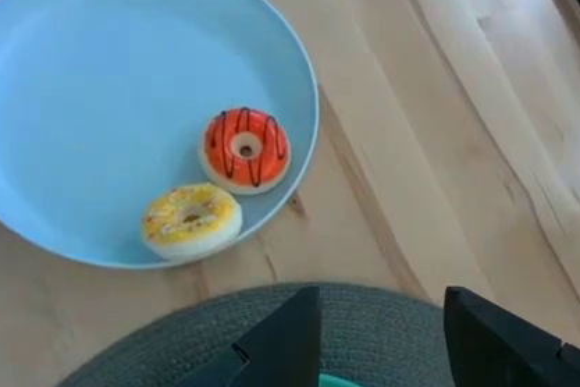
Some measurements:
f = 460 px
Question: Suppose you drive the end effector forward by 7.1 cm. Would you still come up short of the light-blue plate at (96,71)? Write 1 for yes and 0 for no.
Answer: 1

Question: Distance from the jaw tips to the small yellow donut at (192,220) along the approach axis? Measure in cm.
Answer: Close to 10.9 cm.

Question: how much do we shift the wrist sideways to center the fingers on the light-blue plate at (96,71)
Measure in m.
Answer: Probably 0.155 m left.

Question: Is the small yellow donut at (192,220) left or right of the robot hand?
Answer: I'd say left.

